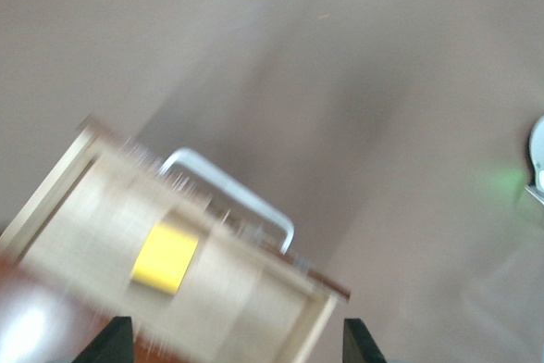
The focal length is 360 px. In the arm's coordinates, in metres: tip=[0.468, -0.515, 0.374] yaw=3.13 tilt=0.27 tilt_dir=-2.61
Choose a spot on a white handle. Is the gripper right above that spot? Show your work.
White handle: at (235, 194)
Going straight down, the gripper lands at: (201, 268)
Error right in the image ≈ 0.063 m
Error up in the image ≈ 0.095 m
Image right, in the arm's axes = (cos(yaw), sin(yaw)) = (cos(3.13), sin(3.13)) = (-1.000, 0.012)
Image up, in the arm's axes = (-sin(yaw), cos(yaw)) = (-0.012, -1.000)
Move = error right × image right + error up × image up = 0.063 × (-1.000, 0.012) + 0.095 × (-0.012, -1.000) = (-0.064, -0.094) m
New position = tip + move = (0.468, -0.515) + (-0.064, -0.094) = (0.404, -0.609) m
Length of the move = √((-0.064)² + (-0.094)²) = 0.114 m
Lined up (within 0.02 m)? 0.114 ≥ 0.02, so no
